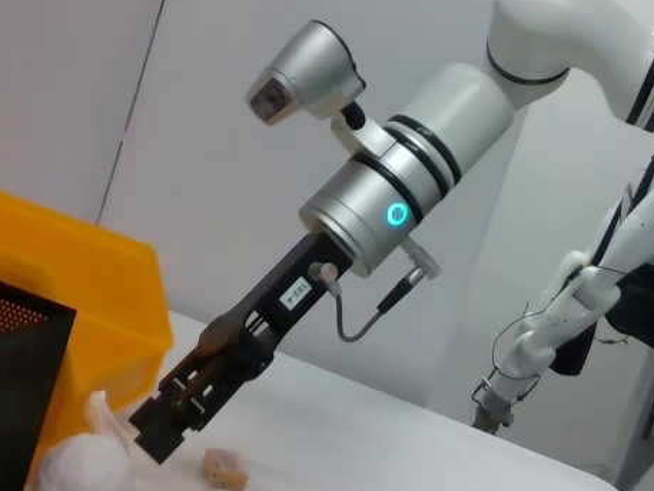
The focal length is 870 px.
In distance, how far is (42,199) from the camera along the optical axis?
0.931 metres

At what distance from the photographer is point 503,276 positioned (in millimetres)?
2525

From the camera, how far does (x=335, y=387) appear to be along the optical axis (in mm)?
844

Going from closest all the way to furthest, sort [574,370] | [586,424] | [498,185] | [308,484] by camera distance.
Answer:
[308,484]
[498,185]
[574,370]
[586,424]

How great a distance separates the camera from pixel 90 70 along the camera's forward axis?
34.86 inches

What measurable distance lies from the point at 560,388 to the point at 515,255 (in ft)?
1.293

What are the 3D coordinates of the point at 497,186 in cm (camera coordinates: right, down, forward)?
(17.0, -5.9, 86.5)

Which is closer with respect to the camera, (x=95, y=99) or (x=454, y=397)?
(x=95, y=99)

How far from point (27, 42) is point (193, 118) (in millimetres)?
181

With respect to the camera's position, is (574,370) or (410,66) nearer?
(410,66)

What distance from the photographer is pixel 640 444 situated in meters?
2.090

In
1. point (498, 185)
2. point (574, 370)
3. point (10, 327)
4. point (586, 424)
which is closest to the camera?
point (10, 327)

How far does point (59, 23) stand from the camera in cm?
89.5

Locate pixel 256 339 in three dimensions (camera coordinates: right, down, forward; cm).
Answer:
(-4.0, 5.5, 50.7)

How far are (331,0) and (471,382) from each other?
1.849m

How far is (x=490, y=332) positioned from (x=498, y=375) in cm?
46.3

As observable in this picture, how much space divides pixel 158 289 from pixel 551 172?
2018mm

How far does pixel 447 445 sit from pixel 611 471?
1577 mm

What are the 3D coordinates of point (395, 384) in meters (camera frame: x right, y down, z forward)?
(0.071, 0.144, 0.907)

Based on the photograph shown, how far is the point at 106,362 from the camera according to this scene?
0.601 m

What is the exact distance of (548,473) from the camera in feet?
2.611

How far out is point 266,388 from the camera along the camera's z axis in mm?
778
